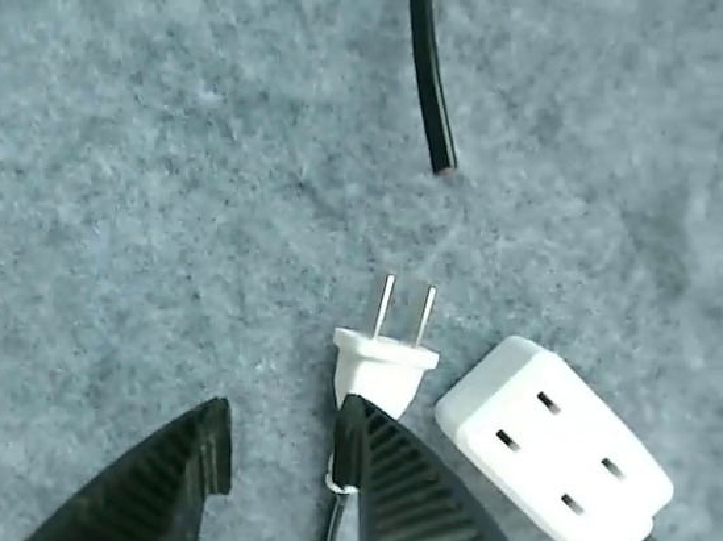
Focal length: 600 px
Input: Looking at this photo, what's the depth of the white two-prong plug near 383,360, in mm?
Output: ~147 mm.
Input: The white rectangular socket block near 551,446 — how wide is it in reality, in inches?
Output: ~1.2 in.
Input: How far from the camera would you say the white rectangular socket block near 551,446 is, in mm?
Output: ~139 mm.
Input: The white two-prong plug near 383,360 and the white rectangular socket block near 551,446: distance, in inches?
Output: ~1.7 in.
